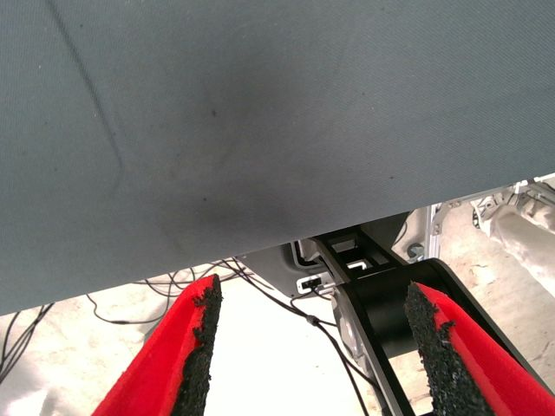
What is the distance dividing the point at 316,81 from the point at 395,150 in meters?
0.06

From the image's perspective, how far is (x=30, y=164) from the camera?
0.16 metres

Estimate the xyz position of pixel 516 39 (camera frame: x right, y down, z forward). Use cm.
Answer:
(12.1, -8.9, 17.3)

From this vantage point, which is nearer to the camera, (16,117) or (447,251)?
(16,117)

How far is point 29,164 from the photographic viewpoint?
0.16 metres

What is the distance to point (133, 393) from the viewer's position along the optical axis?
0.194ft

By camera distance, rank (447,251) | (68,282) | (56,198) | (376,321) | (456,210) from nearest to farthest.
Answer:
(56,198) → (68,282) → (376,321) → (456,210) → (447,251)

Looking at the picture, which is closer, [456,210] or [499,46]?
[499,46]

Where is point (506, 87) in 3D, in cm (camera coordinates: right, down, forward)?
(12.4, -6.9, 18.5)

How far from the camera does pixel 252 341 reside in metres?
1.44

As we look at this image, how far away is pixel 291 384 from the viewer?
1655 millimetres

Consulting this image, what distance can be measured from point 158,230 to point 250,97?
88mm

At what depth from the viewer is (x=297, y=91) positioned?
164 millimetres

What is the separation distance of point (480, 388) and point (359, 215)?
0.489 feet

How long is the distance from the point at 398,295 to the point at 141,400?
0.48 metres

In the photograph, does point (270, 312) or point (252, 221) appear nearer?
point (252, 221)

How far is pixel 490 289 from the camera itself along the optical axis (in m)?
1.62

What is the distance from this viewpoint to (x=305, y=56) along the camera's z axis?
157 millimetres

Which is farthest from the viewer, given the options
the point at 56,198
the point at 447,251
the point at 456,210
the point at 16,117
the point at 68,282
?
the point at 447,251

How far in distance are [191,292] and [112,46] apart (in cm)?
11.5

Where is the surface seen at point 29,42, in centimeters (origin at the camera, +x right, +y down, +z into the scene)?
(-10.1, -6.8, 13.3)

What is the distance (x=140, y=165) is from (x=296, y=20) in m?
0.10

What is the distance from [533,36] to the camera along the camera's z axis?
6.84 inches
